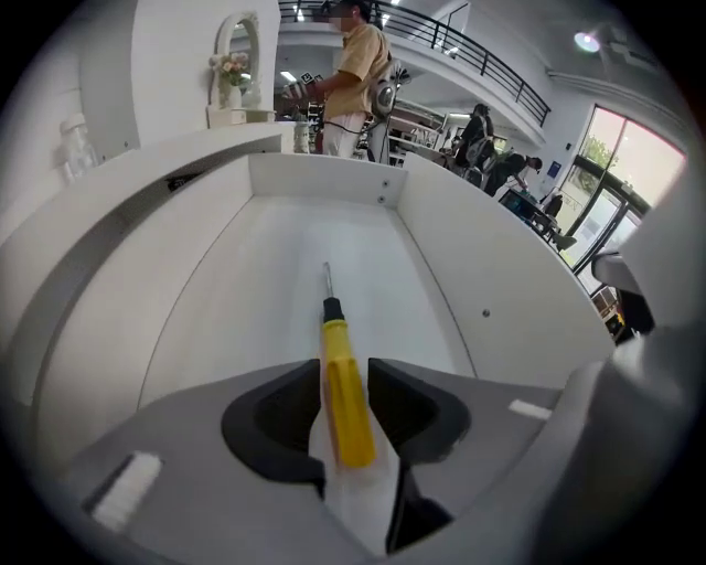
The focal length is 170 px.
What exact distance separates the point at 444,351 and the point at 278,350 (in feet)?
0.486

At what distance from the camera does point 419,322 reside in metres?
0.156

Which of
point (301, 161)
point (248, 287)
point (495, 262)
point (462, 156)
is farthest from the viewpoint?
point (462, 156)

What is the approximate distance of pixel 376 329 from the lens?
145 millimetres

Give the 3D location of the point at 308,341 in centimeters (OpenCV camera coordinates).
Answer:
(-3.2, 5.0, 12.7)

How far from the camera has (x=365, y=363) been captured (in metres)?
0.124

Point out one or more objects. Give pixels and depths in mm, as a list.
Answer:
- drawer (276, 276): 163 mm
- screwdriver (344, 403): 90 mm

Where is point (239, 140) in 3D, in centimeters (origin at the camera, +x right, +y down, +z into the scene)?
(-11.5, -14.7, 12.6)

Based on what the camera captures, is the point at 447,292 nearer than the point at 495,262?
No

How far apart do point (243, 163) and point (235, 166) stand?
1.12 inches

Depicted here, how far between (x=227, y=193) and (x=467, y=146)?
7.757ft

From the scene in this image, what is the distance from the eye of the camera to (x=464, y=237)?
15.5 cm

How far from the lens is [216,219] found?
0.176 metres

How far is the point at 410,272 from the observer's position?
0.203m

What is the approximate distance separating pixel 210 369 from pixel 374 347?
0.437 ft

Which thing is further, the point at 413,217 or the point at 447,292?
the point at 413,217

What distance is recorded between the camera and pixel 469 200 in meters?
0.143

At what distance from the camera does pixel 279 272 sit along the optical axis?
16.7 cm
